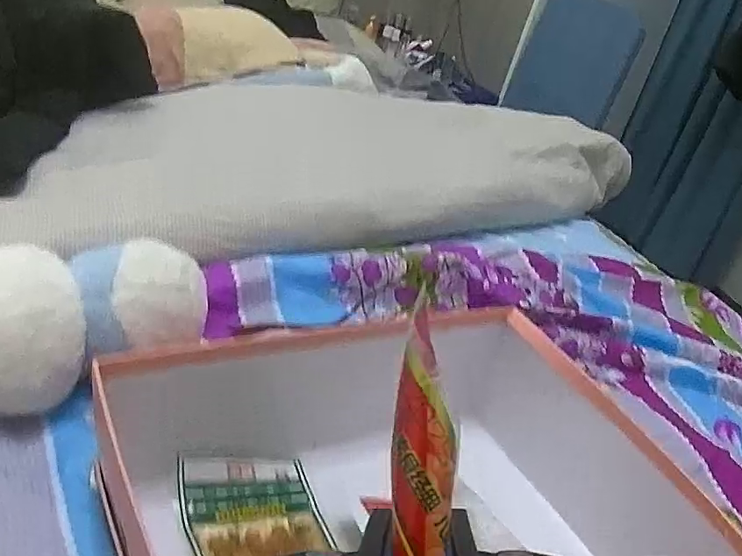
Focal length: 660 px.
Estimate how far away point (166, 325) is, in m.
0.48
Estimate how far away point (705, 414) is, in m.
0.71
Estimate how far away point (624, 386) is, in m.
0.71
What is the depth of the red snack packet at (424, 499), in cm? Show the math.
Actual size ~ 1.1 cm
Endpoints: (393, 498), (450, 500)
Size in the image = sqrt((450 - 393)**2 + (500 - 498)**2) = 57 px
Depth = focal length * actual size / size in the image = 660 * 1.1 / 57 = 12.7 cm
